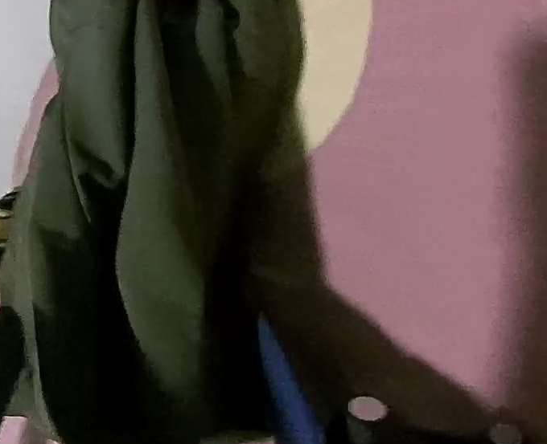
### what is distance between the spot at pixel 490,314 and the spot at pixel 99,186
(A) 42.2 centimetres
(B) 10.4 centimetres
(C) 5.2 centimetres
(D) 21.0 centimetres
B

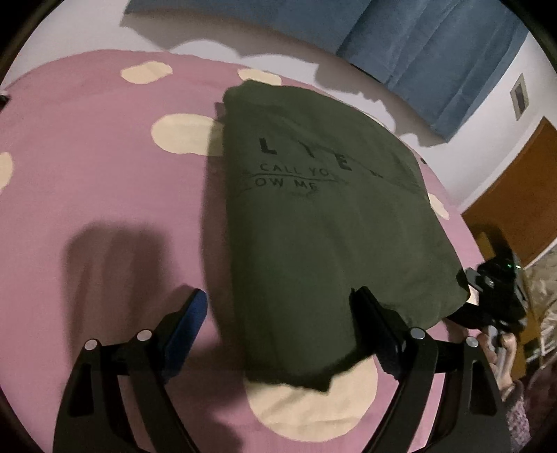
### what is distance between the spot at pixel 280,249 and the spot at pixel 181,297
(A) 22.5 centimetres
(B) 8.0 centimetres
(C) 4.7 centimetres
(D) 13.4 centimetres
B

